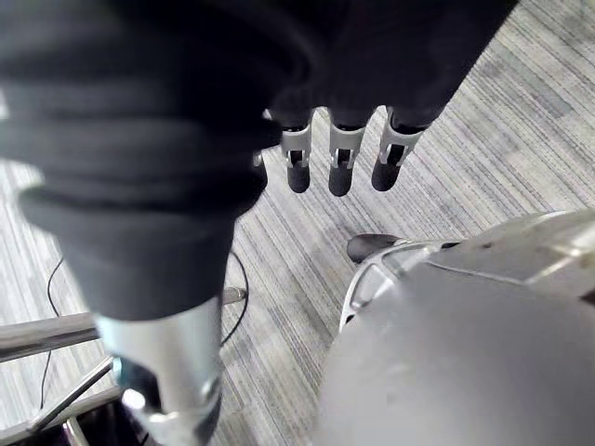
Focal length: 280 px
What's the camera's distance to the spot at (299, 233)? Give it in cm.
I'd say 62.8 centimeters.
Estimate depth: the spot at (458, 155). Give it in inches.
About 21.0 inches from the camera.
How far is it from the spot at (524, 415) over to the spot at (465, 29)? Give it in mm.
91 millimeters
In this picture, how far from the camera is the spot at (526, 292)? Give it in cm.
I'd estimate 9.2 centimeters.
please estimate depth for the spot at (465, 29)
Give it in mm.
Looks like 61 millimeters.
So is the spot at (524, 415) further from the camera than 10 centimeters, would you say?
no
